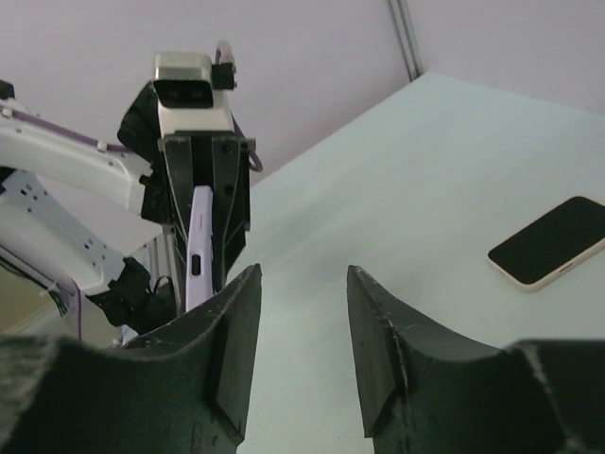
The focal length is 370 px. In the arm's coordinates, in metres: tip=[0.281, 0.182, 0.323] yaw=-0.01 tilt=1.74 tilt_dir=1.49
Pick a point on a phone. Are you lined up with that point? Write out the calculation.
Phone: at (560, 240)
Going straight down, the gripper lands: below the image
Offset right in the image ~ 0.205 m
Offset up in the image ~ 0.217 m
Image right, in the arm's axes = (cos(yaw), sin(yaw)) = (cos(-0.01), sin(-0.01)) = (1.000, -0.010)
Image up, in the arm's axes = (-sin(yaw), cos(yaw)) = (0.010, 1.000)
Move = offset right * image right + offset up * image up = 0.205 * (1.000, -0.010) + 0.217 * (0.010, 1.000) = (0.207, 0.215) m
Goal = tip + move = (0.281, 0.182) + (0.207, 0.215) = (0.488, 0.397) m
Distance to move = sqrt(0.207**2 + 0.215**2) = 0.298 m
Lined up (within 0.02 m)? 0.298 >= 0.02, so no
